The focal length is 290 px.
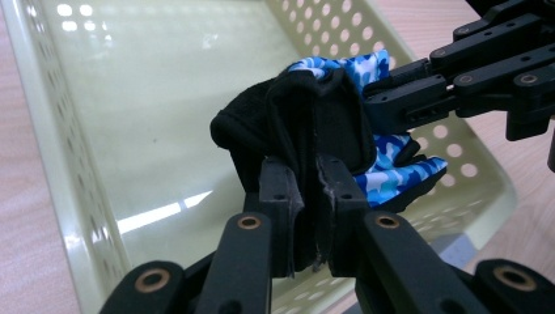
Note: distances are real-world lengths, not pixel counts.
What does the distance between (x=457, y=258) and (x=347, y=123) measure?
0.224 ft

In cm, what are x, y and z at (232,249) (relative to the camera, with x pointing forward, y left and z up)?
(6.1, 1.0, -2.0)

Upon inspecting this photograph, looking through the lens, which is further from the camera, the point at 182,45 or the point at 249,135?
the point at 182,45

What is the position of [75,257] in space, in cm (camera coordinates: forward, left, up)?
(7.9, 5.7, -2.8)

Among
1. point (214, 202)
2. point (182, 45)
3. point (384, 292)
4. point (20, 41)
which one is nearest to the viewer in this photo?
point (384, 292)

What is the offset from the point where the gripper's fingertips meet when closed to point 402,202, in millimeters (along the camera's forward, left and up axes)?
(13, -46, -13)

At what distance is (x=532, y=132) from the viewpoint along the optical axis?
0.138m

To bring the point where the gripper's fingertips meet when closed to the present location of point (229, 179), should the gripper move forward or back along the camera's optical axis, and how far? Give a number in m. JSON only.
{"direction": "forward", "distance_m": 0.075}

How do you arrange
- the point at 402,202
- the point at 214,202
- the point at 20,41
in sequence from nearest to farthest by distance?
1. the point at 20,41
2. the point at 402,202
3. the point at 214,202

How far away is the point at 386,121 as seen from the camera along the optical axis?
0.450 ft

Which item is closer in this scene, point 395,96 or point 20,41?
point 20,41

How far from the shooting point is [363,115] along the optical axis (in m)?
0.119

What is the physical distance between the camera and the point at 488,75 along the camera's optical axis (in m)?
0.125

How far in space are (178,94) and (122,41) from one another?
5.9 cm

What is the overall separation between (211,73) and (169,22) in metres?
0.058

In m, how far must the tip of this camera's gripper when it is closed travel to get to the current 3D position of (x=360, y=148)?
0.029

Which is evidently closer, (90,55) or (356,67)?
(356,67)

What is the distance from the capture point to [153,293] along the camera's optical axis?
0.052 meters

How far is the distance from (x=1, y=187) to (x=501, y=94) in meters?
0.239

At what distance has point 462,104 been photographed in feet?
0.434

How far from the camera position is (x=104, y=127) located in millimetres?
172

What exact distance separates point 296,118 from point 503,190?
5.63 inches

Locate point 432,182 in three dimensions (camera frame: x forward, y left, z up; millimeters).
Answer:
(138, -75, -12)

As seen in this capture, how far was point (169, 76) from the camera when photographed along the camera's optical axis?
0.208 metres

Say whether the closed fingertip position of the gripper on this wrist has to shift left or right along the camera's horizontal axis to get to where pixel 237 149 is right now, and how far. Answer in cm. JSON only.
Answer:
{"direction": "left", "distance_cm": 2.5}

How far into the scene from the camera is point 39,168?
15.1 cm

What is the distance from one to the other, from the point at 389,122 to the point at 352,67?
0.105ft
